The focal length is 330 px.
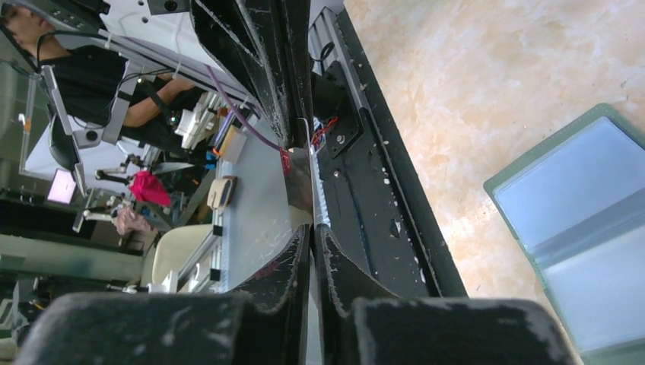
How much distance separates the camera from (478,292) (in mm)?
278

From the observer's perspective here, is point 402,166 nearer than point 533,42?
No

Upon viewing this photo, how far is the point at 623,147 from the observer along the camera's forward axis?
0.215 m

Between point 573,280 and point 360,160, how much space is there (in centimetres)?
28.8

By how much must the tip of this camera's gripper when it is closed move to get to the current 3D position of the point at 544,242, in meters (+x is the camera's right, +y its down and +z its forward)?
(0.166, 0.021, 0.089)

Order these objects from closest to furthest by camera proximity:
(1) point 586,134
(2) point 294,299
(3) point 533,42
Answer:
(2) point 294,299
(1) point 586,134
(3) point 533,42

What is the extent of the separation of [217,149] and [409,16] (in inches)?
28.29

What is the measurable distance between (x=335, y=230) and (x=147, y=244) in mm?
4858

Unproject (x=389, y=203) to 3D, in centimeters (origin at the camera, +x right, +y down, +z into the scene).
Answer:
(7.9, 2.2, 39.1)

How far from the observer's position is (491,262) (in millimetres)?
274

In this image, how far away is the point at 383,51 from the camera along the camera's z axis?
49.3cm

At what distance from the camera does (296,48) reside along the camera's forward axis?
0.131 m

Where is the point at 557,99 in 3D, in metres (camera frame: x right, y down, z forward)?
(0.193, -0.070, 0.267)

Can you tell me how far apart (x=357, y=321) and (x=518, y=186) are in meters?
0.277

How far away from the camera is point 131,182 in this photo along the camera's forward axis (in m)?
2.662

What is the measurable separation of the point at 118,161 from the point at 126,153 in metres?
0.146

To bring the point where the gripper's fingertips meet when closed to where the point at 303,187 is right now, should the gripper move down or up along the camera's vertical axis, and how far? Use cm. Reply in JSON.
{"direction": "up", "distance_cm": 1.9}

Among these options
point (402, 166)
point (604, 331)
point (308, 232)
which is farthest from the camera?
point (402, 166)

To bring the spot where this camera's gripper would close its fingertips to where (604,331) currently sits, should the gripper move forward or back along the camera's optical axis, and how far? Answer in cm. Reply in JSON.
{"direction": "forward", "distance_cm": 4.3}

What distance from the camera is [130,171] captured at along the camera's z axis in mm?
2760

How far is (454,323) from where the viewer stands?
1.24 inches

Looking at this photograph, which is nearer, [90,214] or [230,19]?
[230,19]

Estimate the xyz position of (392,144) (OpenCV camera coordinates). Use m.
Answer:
(0.089, -0.052, 0.425)

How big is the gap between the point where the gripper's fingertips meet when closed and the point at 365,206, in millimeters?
280

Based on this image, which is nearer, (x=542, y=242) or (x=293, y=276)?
(x=293, y=276)

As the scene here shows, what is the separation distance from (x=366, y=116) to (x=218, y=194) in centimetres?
49.6

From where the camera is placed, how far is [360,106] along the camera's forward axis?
49.6 centimetres
